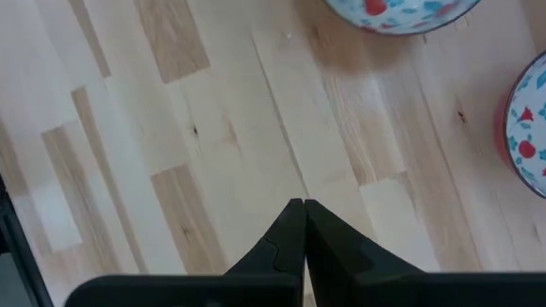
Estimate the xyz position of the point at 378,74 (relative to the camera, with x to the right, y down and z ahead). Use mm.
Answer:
(91, -68, 264)

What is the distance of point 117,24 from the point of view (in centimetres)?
28.0

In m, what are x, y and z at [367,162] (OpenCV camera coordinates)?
(0.083, 0.008, 0.269)

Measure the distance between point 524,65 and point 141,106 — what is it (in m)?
0.333

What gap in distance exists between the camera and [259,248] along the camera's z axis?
0.228 ft

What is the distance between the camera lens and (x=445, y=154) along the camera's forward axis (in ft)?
0.862

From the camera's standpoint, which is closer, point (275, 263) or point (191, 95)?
point (275, 263)

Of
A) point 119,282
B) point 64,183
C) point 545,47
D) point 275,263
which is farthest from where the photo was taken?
point 64,183

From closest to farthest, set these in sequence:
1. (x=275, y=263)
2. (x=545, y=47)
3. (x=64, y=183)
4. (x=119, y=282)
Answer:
(x=119, y=282) < (x=275, y=263) < (x=545, y=47) < (x=64, y=183)

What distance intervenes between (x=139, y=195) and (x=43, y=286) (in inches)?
5.40

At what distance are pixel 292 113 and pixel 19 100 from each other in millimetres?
259

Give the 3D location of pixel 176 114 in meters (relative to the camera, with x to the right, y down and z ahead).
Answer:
(-0.087, -0.035, 0.280)

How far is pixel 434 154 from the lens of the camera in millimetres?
264

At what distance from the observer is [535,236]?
0.854 feet

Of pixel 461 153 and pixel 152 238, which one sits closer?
pixel 461 153

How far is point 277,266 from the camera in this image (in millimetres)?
61

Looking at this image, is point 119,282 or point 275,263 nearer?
point 119,282

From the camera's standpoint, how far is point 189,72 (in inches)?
10.90

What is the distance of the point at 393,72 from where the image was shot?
0.263 m

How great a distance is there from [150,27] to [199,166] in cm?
13.2

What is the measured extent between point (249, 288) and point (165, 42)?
28.4 cm

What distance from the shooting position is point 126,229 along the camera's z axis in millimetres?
289

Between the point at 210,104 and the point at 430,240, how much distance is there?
0.230 m
